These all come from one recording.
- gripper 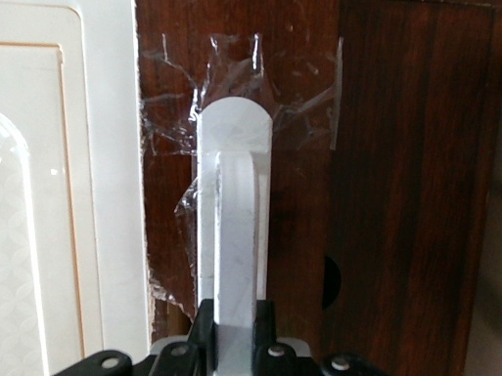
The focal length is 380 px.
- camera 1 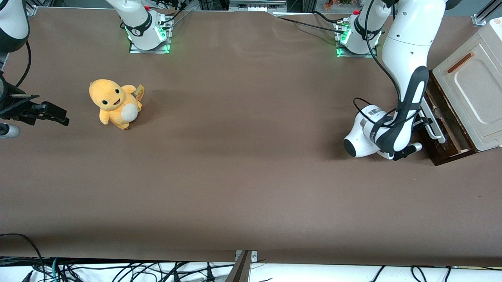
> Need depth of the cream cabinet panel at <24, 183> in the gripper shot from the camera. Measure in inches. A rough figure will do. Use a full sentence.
Measured from the camera, the cream cabinet panel at <24, 183> in the gripper shot is 8 inches away.
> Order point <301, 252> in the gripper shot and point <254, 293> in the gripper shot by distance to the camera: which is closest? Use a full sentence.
Checking point <301, 252> in the gripper shot against point <254, 293> in the gripper shot, the one with less depth is point <254, 293> in the gripper shot.
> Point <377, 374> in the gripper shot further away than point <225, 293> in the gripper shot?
No
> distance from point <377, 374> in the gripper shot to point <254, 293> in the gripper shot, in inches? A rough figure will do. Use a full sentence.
Measured in 3D, the distance from point <377, 374> in the gripper shot to point <254, 293> in the gripper shot is 2 inches.
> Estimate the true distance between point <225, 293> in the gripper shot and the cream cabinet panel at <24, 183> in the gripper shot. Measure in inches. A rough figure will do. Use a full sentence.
Measured point to point, point <225, 293> in the gripper shot and the cream cabinet panel at <24, 183> in the gripper shot are 6 inches apart.
